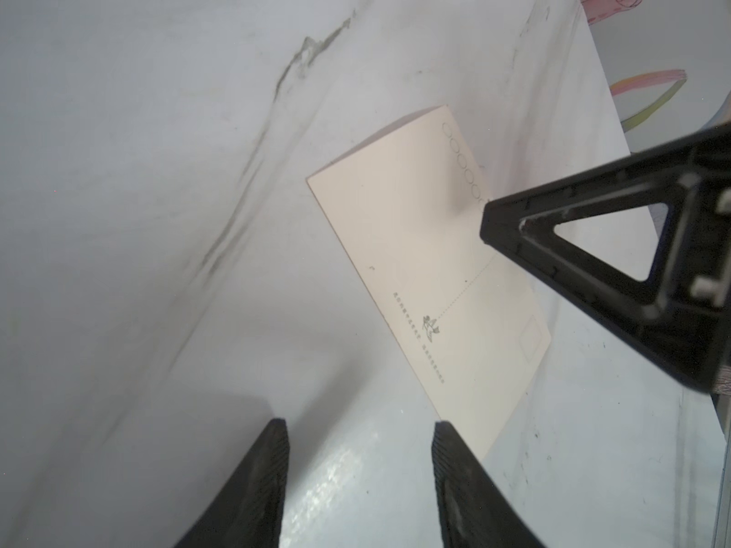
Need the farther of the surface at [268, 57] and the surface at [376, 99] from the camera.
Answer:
the surface at [376, 99]
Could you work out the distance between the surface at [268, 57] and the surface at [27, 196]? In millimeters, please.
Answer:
80 millimetres
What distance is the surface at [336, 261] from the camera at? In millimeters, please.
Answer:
116 millimetres
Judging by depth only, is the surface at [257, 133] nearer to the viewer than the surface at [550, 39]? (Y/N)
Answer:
Y
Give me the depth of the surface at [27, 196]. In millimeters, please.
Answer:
75 millimetres
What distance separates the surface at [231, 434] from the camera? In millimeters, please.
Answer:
93 millimetres
